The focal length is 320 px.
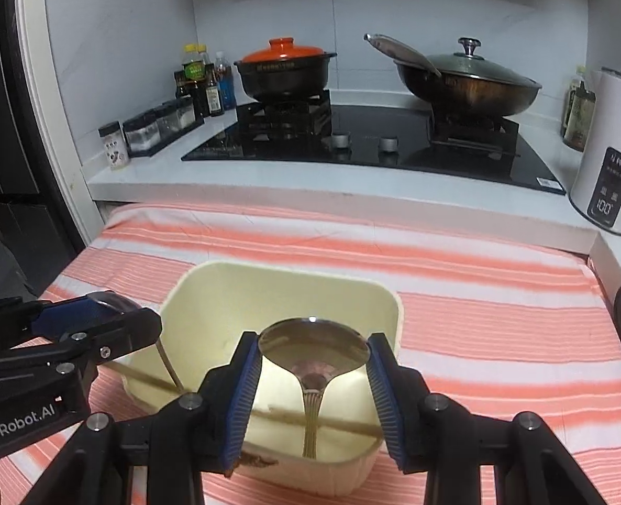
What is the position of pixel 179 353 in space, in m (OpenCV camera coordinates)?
(-0.101, 0.078, 0.227)

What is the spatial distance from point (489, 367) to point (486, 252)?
0.184m

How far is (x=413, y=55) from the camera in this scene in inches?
14.92

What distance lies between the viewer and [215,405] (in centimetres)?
8.1

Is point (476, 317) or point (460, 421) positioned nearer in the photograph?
point (460, 421)

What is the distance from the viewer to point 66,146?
1.789 ft

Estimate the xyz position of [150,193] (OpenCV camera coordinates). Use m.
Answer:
(-0.316, -0.116, 0.571)

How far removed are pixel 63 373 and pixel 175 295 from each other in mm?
145

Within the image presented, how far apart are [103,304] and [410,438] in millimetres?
154

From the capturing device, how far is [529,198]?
1.381 feet

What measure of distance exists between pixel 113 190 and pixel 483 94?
0.763 m

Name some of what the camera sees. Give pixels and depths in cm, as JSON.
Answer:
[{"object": "cream plastic bin", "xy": [281, 275], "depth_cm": 23.4}]

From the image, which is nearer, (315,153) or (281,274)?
(281,274)

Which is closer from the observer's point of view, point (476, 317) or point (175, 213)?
point (476, 317)

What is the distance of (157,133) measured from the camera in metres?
0.712

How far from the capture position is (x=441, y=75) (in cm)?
45.9

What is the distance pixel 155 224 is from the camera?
1.720ft

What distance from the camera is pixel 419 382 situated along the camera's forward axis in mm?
90
